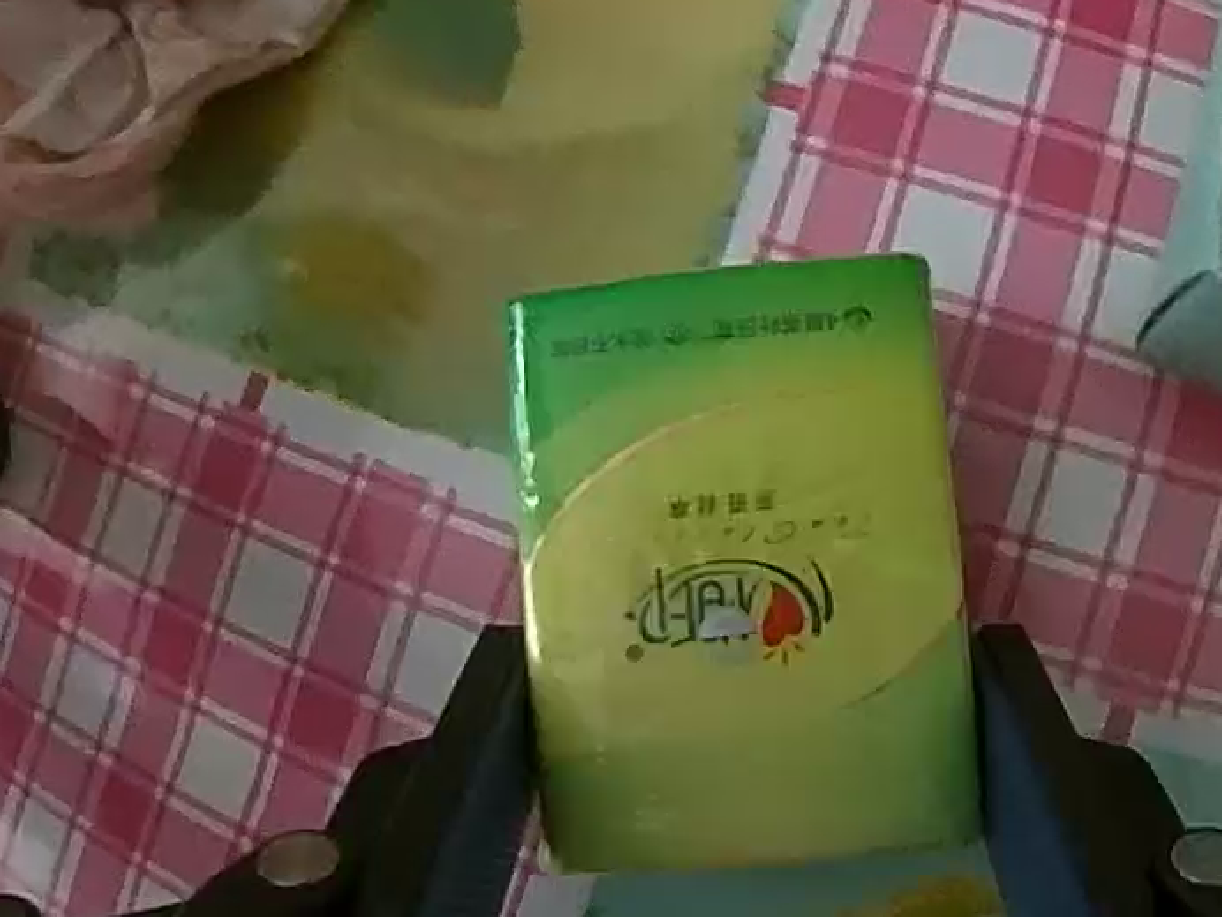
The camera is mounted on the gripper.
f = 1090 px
width of the green pocket tissue pack? -> approx. 4.2 centimeters
what is distance of the green pocket tissue pack to the camera -> approx. 10.4 centimeters
